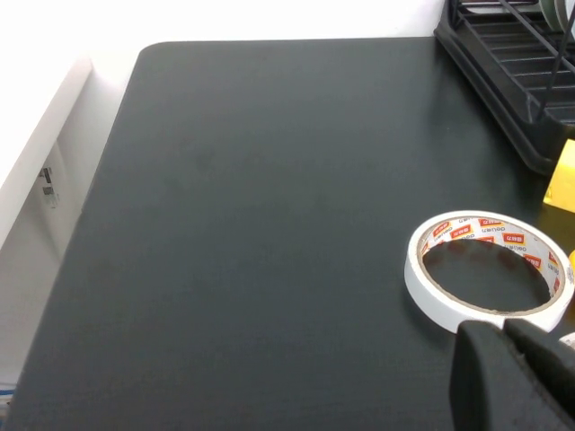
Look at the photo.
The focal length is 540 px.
**Question:** The tape roll at pixel (485,284) vs the spot at (411,69), which is nearer the lens?
**Answer:** tape roll at pixel (485,284)

**Question:** What's the straight distance from the spot at (124,329) over to the tape roll at pixel (485,284) in cm?
**Answer:** 21.3

**Question:** So how far away from us is the spot at (33,110) in this picture in cm?
**Answer:** 49.9

**Question:** checking depth order, the spot at (252,415) or the spot at (252,215) nearer the camera?
**Answer:** spot at (252,415)

